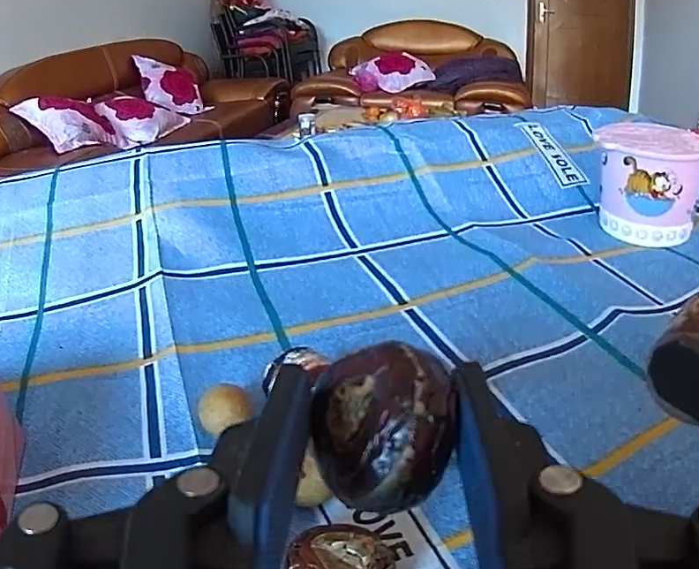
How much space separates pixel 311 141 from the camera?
1.571 feet

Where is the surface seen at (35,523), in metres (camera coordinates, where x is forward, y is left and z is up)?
(0.068, 0.049, -0.038)

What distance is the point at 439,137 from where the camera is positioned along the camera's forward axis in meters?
0.492

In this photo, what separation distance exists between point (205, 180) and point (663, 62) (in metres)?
4.081

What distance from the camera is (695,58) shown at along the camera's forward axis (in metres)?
2.846

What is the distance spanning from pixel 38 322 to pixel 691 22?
3.956m

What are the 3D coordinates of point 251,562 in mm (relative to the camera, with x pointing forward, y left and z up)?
(71, 15, -41)

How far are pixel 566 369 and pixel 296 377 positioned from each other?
7.66 inches

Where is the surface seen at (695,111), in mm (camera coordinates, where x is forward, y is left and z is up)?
(2976, -2338, 1135)

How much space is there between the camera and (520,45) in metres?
3.781

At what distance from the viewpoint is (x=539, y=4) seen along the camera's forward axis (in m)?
3.605

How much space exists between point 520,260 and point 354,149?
7.59 inches

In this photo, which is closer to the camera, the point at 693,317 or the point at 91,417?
the point at 693,317

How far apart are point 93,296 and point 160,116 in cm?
242.8

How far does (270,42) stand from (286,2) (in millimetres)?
659

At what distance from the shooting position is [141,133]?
232.1 centimetres

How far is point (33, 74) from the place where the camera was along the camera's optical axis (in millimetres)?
2228

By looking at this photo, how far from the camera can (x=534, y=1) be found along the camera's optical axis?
3598mm

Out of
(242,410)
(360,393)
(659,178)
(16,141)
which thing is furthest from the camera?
(16,141)

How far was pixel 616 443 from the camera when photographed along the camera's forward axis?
8.37 inches

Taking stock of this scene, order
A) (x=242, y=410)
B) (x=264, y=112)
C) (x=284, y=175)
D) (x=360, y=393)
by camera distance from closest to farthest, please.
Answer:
(x=360, y=393)
(x=242, y=410)
(x=284, y=175)
(x=264, y=112)

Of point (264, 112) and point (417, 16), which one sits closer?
point (264, 112)

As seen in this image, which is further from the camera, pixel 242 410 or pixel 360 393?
pixel 242 410
